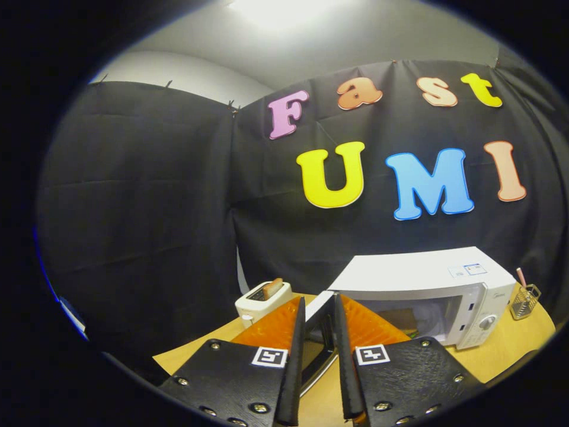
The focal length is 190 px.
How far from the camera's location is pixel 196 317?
2.578ft

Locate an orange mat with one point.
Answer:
[374,326]

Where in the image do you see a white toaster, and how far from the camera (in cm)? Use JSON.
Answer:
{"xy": [263, 300], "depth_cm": 50.8}

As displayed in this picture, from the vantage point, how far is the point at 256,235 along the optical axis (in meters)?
1.05

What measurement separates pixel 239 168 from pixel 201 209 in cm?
36.1

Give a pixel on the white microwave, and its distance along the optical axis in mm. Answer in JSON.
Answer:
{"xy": [428, 284], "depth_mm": 264}

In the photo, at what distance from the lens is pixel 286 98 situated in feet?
3.22

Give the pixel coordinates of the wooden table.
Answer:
(504, 350)

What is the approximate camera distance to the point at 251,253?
1.06 meters

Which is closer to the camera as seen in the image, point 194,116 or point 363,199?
point 363,199

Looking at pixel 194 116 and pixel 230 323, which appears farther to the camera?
pixel 194 116

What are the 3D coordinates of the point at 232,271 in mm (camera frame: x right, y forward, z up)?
(-313, 1061, -377)

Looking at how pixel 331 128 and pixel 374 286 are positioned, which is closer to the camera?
pixel 374 286

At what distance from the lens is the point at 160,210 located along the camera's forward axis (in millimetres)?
769

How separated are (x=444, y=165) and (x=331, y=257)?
665 millimetres

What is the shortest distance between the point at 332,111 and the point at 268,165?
18.42 inches

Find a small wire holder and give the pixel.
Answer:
(524, 300)

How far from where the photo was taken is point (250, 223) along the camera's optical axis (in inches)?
42.25

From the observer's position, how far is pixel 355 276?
408 mm

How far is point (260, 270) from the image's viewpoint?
1044mm

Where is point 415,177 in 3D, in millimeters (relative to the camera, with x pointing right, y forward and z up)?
(499, 620, 169)

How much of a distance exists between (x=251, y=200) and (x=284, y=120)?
55.2 cm
